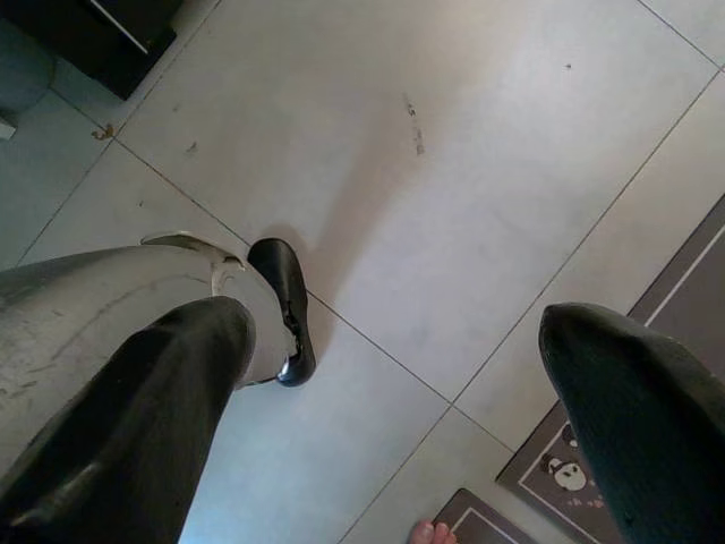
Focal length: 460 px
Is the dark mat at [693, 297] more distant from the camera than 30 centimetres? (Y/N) Y
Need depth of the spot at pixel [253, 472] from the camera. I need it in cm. Roughly 64.5 centimetres
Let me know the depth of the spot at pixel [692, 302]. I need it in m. Roughly 0.620 metres
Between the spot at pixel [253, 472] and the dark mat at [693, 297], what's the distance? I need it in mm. Roughly 655 millimetres
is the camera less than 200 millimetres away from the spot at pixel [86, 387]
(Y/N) Y
